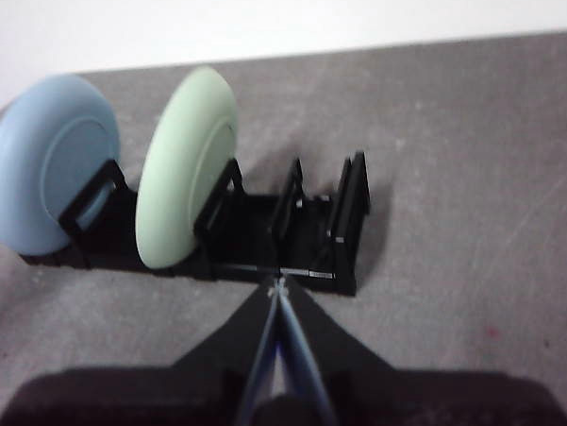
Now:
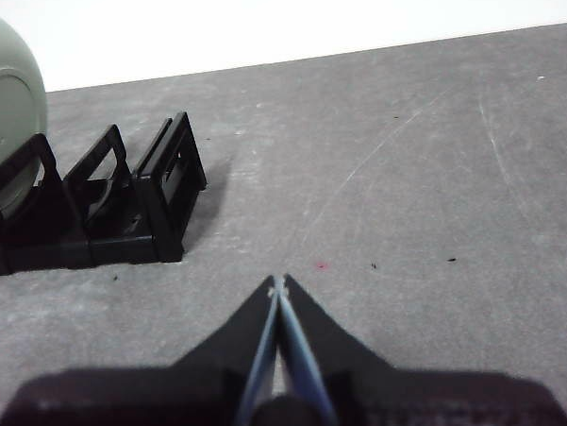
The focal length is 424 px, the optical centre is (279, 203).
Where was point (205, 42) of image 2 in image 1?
[361, 19]
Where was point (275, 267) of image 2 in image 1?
[445, 324]
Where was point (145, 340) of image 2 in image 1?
hidden
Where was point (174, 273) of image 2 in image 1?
[350, 309]
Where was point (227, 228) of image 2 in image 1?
[396, 267]
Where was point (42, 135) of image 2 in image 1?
[235, 159]
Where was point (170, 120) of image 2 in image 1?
[349, 163]
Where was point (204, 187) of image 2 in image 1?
[369, 212]
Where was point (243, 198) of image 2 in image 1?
[409, 233]
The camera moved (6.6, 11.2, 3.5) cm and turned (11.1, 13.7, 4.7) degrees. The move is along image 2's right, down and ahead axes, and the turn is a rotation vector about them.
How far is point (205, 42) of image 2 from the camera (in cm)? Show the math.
In image 1: (361, 19)
Lens distortion: small
Corrected for the turn = (361, 19) rotated by (-11.1, -13.7, -4.7) degrees = (246, 110)
Disparity in y = 110 - 42 = 68 px
Pixels from centre = 110 - 203 = -93 px
Depth = (focal length * move down - pixels from centre * move ahead) / disparity = (424 * 11.2 - (-93) * 3.5) / 68 = (4748.8 - (-325.5)) / 68 = 5074.3 / 68 = 74.6 cm
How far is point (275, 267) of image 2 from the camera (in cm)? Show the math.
In image 1: (445, 324)
Lens distortion: small
Corrected for the turn = (445, 324) rotated by (-11.1, -13.7, -4.7) degrees = (356, 397)
Disparity in y = 397 - 267 = 130 px
Pixels from centre = 397 - 203 = 194 px
Depth = (focal length * move down - pixels from centre * move ahead) / disparity = (424 * 11.2 - 194 * 3.5) / 130 = (4748.8 - 679) / 130 = 4069.8 / 130 = 31.3 cm
